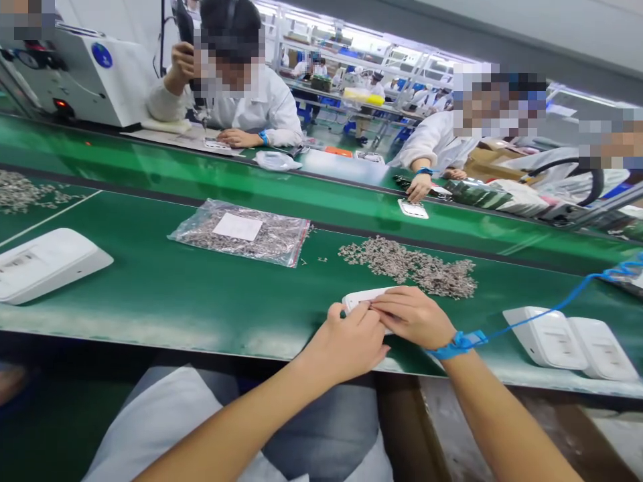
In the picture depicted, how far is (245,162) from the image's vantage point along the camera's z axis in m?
0.714

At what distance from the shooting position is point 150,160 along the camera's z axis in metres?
0.812

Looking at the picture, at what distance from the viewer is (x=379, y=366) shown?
12.89 inches

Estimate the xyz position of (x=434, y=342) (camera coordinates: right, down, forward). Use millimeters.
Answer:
(153, 183, 296)

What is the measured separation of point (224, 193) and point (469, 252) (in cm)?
122.1

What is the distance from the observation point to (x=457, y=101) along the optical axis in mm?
920

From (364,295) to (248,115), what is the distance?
1062 millimetres

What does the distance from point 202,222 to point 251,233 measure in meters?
0.111

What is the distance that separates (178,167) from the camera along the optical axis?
88.3cm

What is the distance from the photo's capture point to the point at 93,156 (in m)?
0.725

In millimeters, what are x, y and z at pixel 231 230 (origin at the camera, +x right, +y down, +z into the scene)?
(-182, -29, 414)

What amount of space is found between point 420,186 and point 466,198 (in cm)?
29.6

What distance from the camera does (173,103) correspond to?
2.196 ft

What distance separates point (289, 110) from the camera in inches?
35.71

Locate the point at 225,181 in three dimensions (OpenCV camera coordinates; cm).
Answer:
(-47.0, -38.7, 100.8)

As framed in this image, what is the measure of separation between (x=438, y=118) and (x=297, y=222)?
96.9 cm

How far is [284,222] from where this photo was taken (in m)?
0.485
